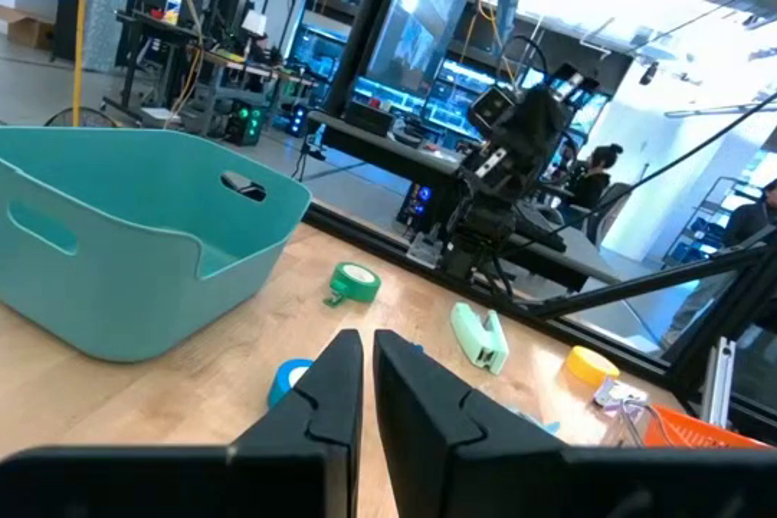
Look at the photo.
Q1. how far forward along the gripper's axis is the blue roll relative to the finger tips
A1. about 20.9 centimeters

Q2. How much should the hand move in the plane normal to the approach direction to point right at the blue roll?
A2. 3.7 centimeters left and 14.1 centimeters down

